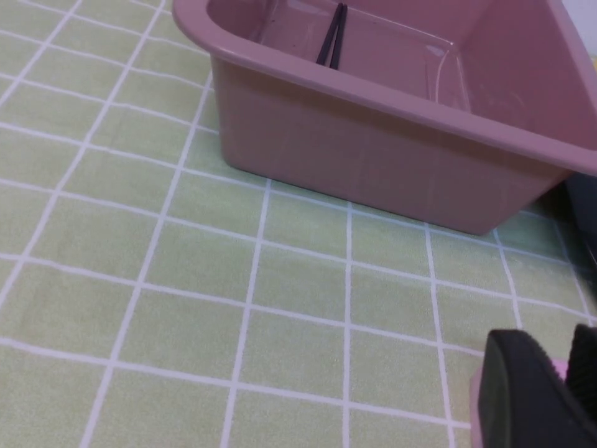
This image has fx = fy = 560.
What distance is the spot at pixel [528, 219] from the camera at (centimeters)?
36.0 centimeters.

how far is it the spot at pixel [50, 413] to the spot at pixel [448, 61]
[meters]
0.406 meters.

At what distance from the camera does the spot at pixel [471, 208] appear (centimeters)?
30.6 centimeters.

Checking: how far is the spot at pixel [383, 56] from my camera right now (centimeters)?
45.1 centimeters.

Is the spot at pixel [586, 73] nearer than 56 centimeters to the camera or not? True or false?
True.

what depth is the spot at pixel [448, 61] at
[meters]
0.479 meters.

